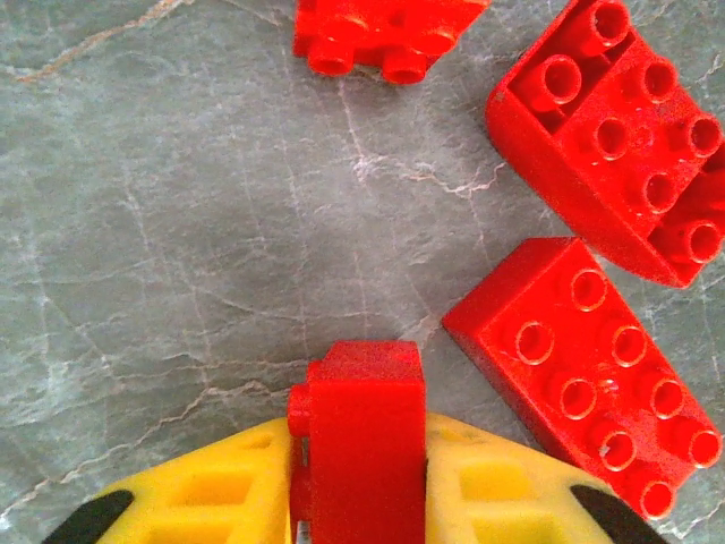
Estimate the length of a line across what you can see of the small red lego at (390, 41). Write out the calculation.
Real span ≈ 3.2 cm
Edges: (295, 41), (457, 41)
Span in pixels = 457 − 295 = 162 px
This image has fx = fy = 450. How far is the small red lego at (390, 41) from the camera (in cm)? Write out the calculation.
Depth = focal length × real span / span in pixels = 450 × 3.2 / 162 = 8.9 cm
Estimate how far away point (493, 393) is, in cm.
11.3
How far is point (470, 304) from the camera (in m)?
0.105
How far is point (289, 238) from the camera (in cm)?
10.1
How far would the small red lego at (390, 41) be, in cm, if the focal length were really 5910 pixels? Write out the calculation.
Depth = focal length × real span / span in pixels = 5910 × 3.2 / 162 = 116.7 cm
